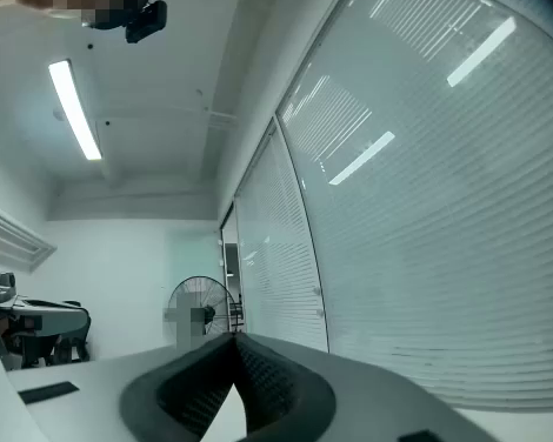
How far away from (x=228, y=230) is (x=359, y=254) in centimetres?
246.7

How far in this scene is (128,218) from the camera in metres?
2.207

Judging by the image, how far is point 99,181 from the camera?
86.46 inches

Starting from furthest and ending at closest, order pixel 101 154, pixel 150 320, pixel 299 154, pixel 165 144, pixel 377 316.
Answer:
pixel 165 144 > pixel 150 320 > pixel 101 154 > pixel 299 154 > pixel 377 316

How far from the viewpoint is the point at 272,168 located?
4.243 feet

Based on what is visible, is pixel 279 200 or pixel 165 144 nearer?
pixel 279 200

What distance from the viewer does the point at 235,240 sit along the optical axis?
283.8 cm

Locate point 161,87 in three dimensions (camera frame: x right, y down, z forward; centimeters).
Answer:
(-122.7, -161.0, 156.1)

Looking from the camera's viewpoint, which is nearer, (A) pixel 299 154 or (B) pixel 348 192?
(B) pixel 348 192

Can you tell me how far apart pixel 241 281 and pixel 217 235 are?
123.5cm

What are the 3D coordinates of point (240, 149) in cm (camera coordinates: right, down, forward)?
(-37.6, -79.9, 190.5)

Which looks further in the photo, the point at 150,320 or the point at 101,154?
the point at 150,320

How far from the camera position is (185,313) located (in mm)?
1486

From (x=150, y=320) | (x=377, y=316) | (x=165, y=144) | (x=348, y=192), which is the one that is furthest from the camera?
(x=165, y=144)

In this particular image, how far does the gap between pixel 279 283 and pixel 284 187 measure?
61.6 centimetres

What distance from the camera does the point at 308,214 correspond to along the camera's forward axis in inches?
35.62

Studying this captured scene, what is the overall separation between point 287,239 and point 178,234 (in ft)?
6.893

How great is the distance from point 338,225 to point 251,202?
1038mm

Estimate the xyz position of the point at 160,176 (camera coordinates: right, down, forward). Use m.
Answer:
(-2.034, -0.853, 2.746)

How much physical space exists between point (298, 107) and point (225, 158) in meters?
1.760

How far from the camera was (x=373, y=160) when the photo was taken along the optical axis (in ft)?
1.975

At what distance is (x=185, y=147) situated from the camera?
96.24 inches

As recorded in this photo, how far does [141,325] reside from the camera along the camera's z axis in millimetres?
1697
